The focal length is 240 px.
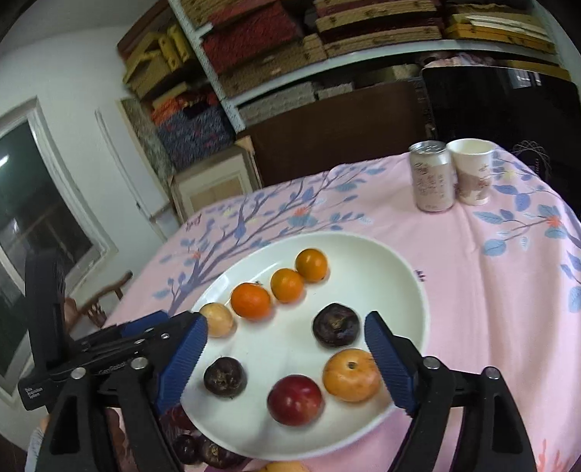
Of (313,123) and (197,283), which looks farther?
(313,123)

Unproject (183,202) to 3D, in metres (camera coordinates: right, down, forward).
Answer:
(-0.675, -0.219, 1.397)

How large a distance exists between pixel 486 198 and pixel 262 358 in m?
0.368

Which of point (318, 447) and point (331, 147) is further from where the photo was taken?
point (331, 147)

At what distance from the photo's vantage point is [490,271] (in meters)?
0.181

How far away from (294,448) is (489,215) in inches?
13.57

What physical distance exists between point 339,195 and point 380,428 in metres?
0.376

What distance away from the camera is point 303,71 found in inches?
34.76

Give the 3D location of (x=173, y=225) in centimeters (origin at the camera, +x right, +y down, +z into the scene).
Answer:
(-78.9, -7.8, 147.7)

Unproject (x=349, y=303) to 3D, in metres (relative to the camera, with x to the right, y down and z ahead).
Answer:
(0.060, 0.068, 0.231)

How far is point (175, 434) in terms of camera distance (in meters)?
0.153

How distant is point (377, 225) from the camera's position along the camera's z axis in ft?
1.063

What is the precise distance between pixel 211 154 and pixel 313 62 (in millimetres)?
770

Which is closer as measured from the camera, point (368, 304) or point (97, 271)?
point (368, 304)

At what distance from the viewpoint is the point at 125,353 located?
10.8 centimetres

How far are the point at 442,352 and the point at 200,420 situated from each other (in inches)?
8.38

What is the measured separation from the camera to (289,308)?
25.5 centimetres

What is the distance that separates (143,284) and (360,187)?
0.498m

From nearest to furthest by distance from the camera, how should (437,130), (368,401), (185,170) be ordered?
(368,401)
(437,130)
(185,170)

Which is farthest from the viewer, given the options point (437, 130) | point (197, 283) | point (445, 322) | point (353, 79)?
point (353, 79)

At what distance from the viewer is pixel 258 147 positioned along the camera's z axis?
113.5cm

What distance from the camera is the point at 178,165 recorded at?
4.766ft

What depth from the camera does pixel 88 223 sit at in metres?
0.993
